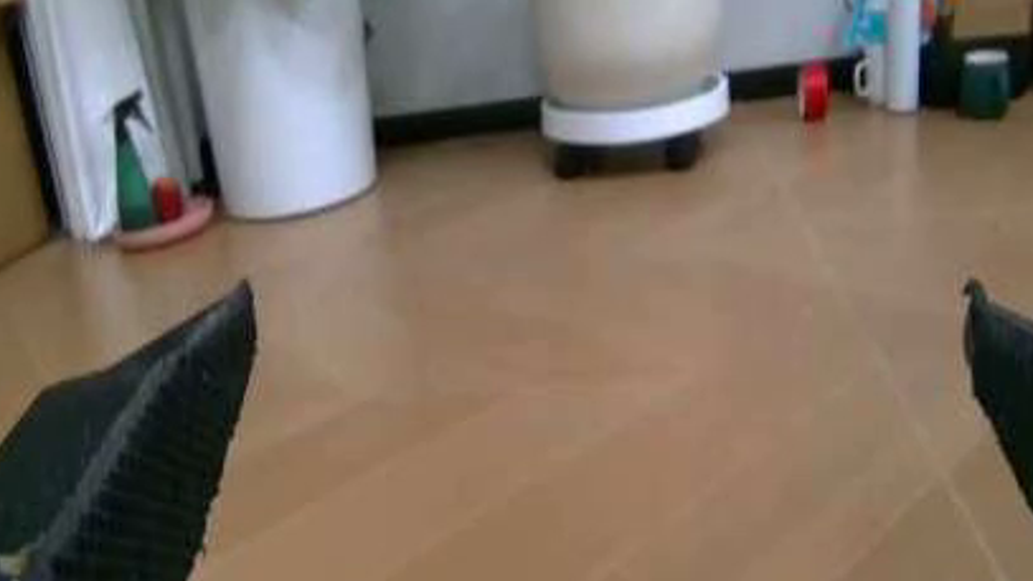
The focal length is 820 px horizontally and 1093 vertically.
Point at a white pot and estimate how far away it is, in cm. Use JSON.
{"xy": [277, 44], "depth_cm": 167.6}
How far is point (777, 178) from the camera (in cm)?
153.6
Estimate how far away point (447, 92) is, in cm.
220.0
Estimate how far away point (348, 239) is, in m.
1.593
